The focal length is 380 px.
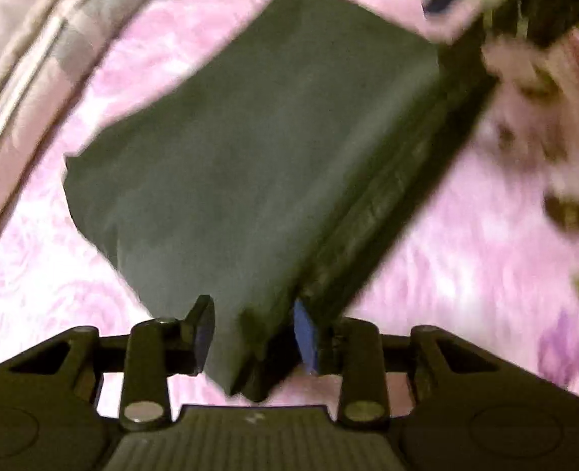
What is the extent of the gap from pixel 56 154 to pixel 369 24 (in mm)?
428

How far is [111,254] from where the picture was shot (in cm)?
26.9

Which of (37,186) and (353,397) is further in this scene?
(37,186)

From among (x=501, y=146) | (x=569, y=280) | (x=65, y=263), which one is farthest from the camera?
(x=65, y=263)

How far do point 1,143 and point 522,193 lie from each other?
57.3 cm

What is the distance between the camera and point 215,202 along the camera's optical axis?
0.260 metres

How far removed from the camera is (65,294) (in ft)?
1.084

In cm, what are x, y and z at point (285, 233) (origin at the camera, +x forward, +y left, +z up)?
(23.3, 0.2, 0.1)

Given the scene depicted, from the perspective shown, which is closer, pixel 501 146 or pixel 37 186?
pixel 501 146

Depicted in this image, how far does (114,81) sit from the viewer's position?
0.469 metres

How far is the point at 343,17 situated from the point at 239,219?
204 mm

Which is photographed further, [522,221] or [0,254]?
[0,254]

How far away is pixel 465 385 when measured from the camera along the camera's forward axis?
6.8cm

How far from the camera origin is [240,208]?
25.3 centimetres

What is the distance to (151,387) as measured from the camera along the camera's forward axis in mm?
69

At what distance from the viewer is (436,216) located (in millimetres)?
282

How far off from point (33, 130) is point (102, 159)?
0.213 m

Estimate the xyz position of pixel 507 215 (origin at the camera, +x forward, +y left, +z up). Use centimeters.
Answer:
(26.8, -17.8, 1.4)

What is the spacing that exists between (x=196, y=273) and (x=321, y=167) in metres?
0.108

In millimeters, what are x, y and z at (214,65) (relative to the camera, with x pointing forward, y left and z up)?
(314, 67, 155)

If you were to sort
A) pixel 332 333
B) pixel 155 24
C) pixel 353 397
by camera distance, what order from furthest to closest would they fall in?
pixel 155 24, pixel 332 333, pixel 353 397

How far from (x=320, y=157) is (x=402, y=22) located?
240mm

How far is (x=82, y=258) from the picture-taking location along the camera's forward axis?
0.347m
